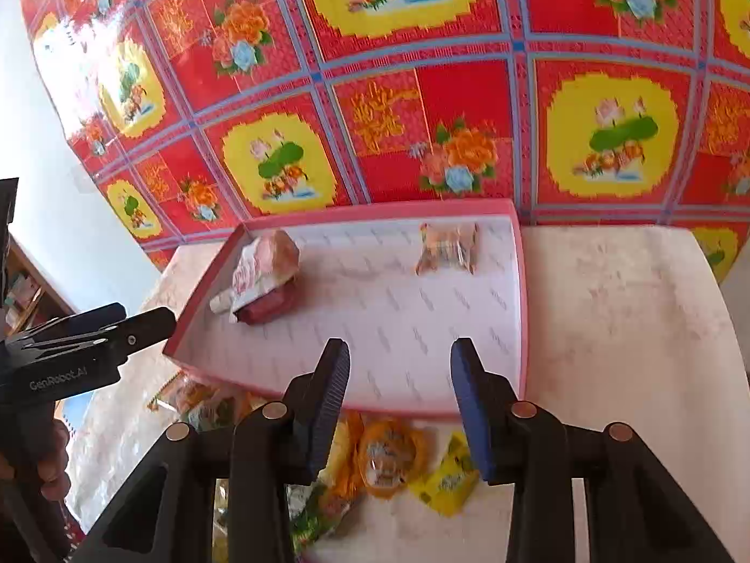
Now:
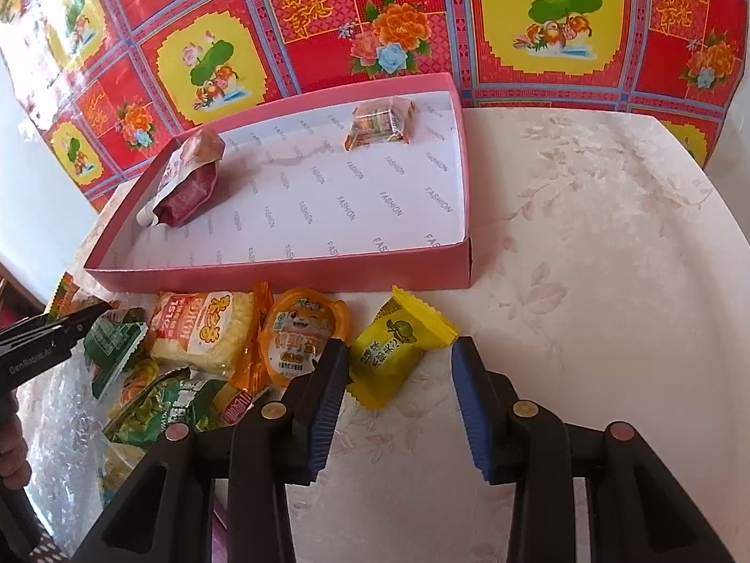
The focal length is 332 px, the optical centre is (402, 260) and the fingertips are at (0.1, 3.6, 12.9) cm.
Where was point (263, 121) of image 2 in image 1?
[333, 224]
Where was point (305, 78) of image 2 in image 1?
[374, 188]
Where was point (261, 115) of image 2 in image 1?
[331, 219]
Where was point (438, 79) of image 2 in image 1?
[501, 206]
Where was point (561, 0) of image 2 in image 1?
[620, 129]
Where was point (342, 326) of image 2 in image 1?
[421, 454]
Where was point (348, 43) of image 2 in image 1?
[418, 162]
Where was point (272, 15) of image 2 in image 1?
[343, 125]
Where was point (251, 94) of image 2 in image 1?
[321, 196]
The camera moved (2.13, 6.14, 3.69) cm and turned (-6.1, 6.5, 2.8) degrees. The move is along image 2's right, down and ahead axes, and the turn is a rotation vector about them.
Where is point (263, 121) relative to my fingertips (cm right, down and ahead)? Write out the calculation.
Match in image 1: (333, 224)
Lens distortion: too large to triangulate
Depth ≈ 26.2 cm
Right of the camera ≈ -12.5 cm
Down from the camera ≈ -12.6 cm
Offset = (right, down, depth) - fingertips = (-12.5, -12.6, 26.2) - (0.1, 3.6, 12.9) = (-12.6, -16.2, 13.3) cm
If I closed now, would that point be between the fingertips? no
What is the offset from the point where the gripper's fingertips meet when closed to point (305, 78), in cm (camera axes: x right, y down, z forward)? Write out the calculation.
Match in image 1: (374, 188)
Lens distortion: too large to triangulate
Depth ≈ 24.1 cm
Right of the camera ≈ -8.2 cm
Down from the camera ≈ -15.3 cm
Offset = (right, down, depth) - fingertips = (-8.2, -15.3, 24.1) - (0.1, 3.6, 12.9) = (-8.3, -18.9, 11.2) cm
If I closed now, would that point be between the fingertips? no
